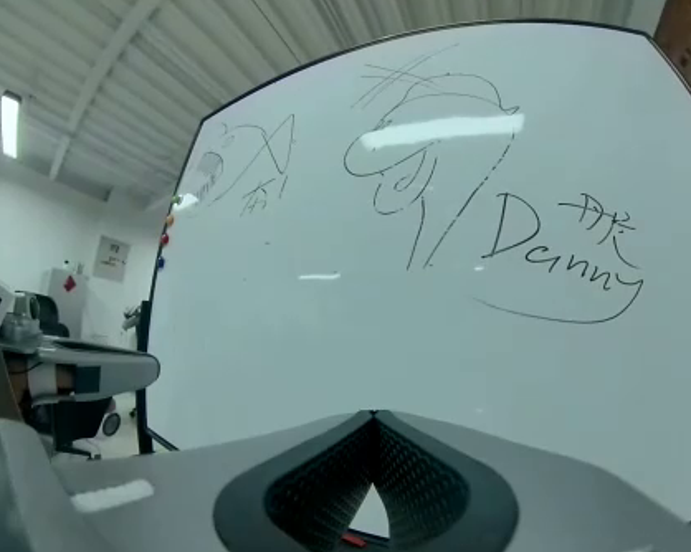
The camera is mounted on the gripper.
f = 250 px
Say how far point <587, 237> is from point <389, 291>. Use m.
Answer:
0.248 metres
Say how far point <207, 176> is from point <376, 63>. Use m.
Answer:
0.452 metres
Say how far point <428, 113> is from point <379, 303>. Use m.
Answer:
0.300 metres
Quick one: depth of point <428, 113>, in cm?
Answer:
33.5 centimetres
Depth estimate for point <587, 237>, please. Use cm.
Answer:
20.7 centimetres
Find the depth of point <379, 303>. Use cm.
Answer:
30.0 centimetres
